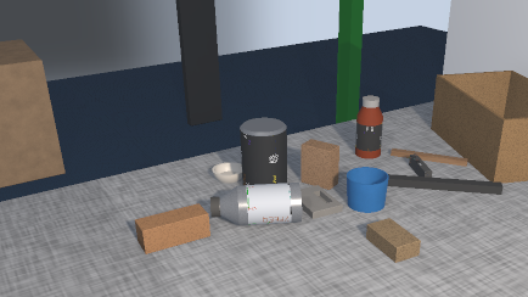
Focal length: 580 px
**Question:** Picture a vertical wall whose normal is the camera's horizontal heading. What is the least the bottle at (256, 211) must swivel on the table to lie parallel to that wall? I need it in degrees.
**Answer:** 4

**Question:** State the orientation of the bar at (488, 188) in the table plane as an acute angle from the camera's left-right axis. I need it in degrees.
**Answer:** 13

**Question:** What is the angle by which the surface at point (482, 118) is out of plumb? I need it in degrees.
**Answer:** 0

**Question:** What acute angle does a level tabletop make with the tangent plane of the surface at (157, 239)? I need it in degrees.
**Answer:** 90

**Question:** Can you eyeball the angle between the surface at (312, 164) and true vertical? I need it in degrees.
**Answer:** 0

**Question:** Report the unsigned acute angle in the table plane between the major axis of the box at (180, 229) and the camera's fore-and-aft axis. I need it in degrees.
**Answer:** 64

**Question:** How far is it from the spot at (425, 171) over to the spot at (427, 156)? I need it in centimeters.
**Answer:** 9

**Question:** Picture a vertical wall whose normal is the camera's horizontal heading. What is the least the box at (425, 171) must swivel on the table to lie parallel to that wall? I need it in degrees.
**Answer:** 83

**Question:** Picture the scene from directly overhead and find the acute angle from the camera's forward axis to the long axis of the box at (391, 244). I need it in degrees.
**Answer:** 24

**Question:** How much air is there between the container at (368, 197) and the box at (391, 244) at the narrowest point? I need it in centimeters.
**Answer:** 6

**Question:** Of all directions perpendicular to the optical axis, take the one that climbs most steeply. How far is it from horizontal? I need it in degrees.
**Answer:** 67

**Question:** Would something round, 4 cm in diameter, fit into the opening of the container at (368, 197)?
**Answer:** yes

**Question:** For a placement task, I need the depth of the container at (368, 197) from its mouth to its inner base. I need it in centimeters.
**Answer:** 4

